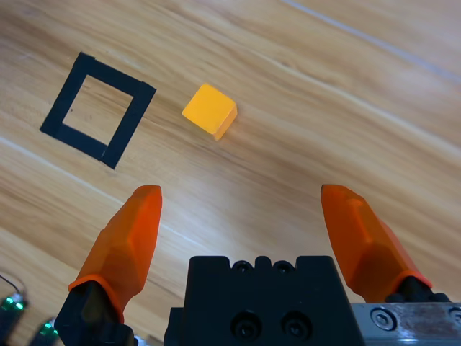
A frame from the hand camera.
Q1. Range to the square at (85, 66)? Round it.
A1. I'd say 32 cm.

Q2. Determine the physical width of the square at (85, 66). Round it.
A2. Probably around 10 cm.

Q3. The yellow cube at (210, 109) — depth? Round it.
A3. Its depth is about 27 cm.

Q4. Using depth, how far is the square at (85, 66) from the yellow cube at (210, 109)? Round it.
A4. They're about 17 cm apart.

